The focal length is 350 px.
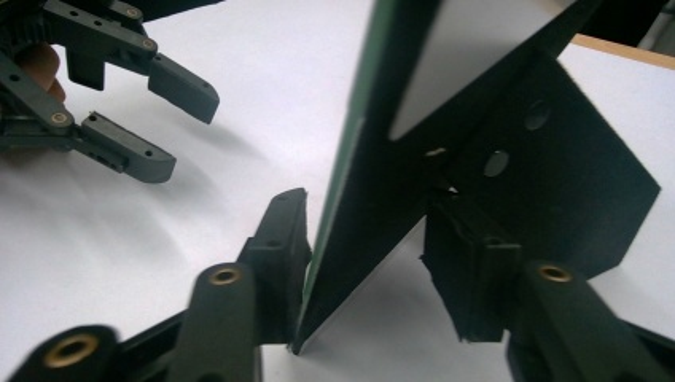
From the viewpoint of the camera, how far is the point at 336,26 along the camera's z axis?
390mm

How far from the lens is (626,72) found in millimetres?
314

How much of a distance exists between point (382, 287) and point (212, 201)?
0.363 ft

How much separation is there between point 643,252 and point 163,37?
17.09 inches

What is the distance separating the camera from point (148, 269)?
6.76 inches

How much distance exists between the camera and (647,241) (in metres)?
0.183

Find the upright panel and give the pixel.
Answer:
(374, 159)

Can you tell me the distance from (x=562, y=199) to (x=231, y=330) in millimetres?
118

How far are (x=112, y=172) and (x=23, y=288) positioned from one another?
0.266 feet

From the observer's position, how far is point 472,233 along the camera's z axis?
0.248 feet

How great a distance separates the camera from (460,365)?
0.461ft

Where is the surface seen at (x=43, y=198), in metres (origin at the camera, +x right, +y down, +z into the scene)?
(-0.174, 0.004, 0.204)

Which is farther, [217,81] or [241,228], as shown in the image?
[217,81]

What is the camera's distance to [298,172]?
22.2 centimetres

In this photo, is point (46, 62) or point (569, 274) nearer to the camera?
point (569, 274)

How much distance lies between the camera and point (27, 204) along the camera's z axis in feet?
0.659

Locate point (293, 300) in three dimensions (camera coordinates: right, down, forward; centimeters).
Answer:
(-1.0, 2.6, 8.2)

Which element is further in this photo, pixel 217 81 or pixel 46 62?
pixel 217 81
